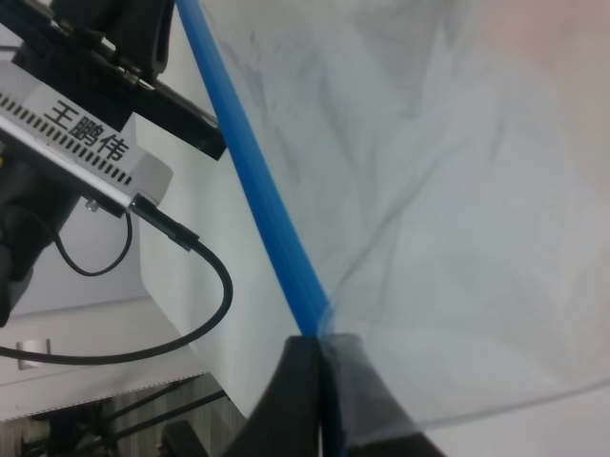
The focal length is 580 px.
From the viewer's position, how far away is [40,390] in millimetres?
1633

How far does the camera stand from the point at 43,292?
0.971m

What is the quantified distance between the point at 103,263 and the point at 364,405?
967 mm

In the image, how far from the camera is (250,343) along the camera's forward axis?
563mm

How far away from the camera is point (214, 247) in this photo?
2.007ft

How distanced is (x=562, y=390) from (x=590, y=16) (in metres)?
0.153

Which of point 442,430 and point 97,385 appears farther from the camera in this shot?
point 97,385

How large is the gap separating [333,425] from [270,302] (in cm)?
41.8

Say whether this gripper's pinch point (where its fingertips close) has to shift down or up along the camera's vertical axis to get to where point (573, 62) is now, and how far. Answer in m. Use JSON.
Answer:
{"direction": "up", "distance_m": 0.096}

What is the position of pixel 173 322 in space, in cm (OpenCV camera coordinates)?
(-17.7, 12.4, 77.2)

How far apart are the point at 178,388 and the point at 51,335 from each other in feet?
3.831

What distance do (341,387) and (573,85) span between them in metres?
0.189

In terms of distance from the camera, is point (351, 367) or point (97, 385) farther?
point (97, 385)

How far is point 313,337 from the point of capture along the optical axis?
11.6 cm

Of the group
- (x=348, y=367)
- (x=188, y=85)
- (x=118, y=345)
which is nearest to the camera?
(x=348, y=367)

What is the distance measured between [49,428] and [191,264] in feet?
9.694

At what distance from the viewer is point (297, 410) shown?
8.8 centimetres

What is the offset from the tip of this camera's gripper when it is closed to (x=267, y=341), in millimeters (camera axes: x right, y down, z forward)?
(-39, 72, 408)

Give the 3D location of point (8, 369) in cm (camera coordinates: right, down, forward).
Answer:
(-79.5, 37.5, 155.9)

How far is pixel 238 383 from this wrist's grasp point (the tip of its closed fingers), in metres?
0.502

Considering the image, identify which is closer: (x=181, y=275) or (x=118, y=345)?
(x=181, y=275)

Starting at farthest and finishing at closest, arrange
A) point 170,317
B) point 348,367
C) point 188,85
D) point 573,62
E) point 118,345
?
point 118,345, point 170,317, point 188,85, point 573,62, point 348,367

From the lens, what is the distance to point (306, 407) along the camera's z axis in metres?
0.089

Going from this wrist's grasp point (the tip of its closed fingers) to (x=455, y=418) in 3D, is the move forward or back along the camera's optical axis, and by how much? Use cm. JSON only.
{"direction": "forward", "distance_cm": 17.1}

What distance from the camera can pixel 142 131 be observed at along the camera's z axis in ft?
2.604

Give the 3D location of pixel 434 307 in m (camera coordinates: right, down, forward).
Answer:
(0.064, 0.039, 0.291)

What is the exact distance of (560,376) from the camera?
0.820ft
